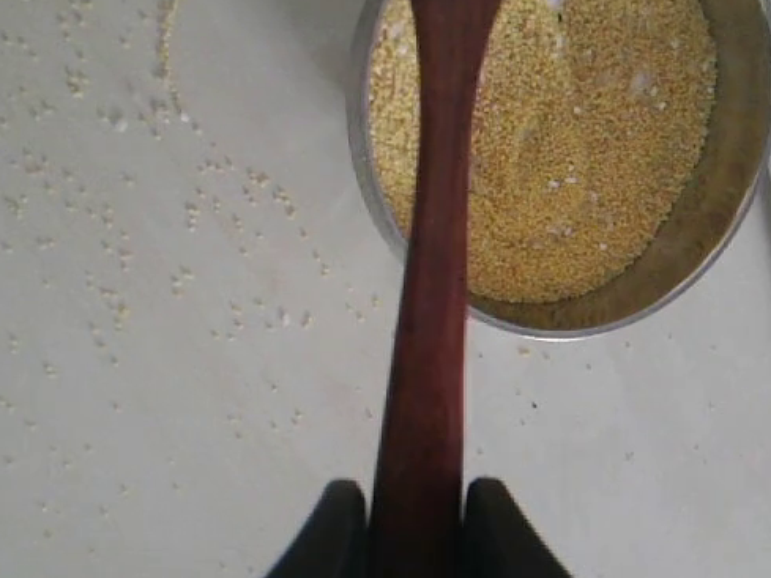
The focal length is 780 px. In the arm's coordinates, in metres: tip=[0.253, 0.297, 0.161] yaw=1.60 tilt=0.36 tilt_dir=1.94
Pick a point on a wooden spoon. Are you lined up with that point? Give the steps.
Wooden spoon: pixel (424, 380)
Going straight down, the gripper lands at: (414, 536)
Offset right in the picture ≈ -0.001 m
Offset up in the picture ≈ 0.027 m
Picture right, in the arm's axes = (cos(yaw), sin(yaw)) = (cos(1.60), sin(1.60)) = (-0.029, 1.000)
Picture up, in the arm's axes = (-sin(yaw), cos(yaw)) = (-1.000, -0.029)
Move = offset right · picture right + offset up · picture up = -0.001 · (-0.029, 1.000) + 0.027 · (-1.000, -0.029) = (-0.027, -0.002) m
Goal = tip + move = (0.253, 0.297) + (-0.027, -0.002) = (0.226, 0.295) m
Length of the move = √((-0.027)² + (-0.002)²) = 0.027 m
Lined up (within 0.02 m)? 0.027 ≥ 0.02, so no
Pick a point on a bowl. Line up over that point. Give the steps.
Bowl: pixel (740, 181)
Going straight down, the gripper lands at: (414, 536)
Offset right in the picture ≈ 0.149 m
Offset up in the picture ≈ 0.049 m
Picture right, in the arm's axes = (cos(yaw), sin(yaw)) = (cos(1.60), sin(1.60)) = (-0.029, 1.000)
Picture up, in the arm's axes = (-sin(yaw), cos(yaw)) = (-1.000, -0.029)
Move = offset right · picture right + offset up · picture up = 0.149 · (-0.029, 1.000) + 0.049 · (-1.000, -0.029) = (-0.053, 0.148) m
Goal = tip + move = (0.253, 0.297) + (-0.053, 0.148) = (0.200, 0.445) m
Length of the move = √((-0.053)² + 0.148²) = 0.157 m
Lined up already (within 0.02 m)? 0.157 ≥ 0.02, so no
